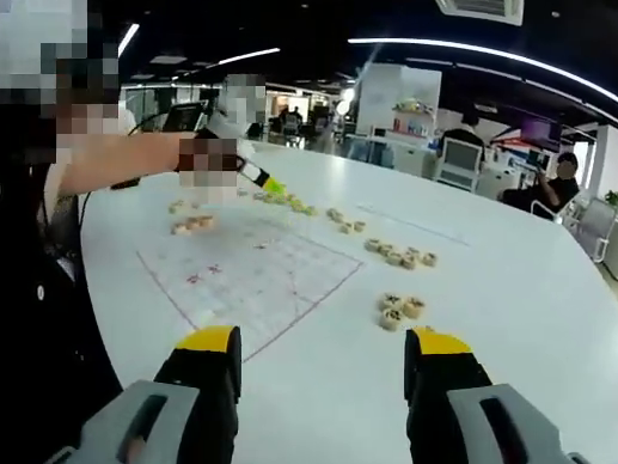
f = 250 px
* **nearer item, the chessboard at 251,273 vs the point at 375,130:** The chessboard at 251,273
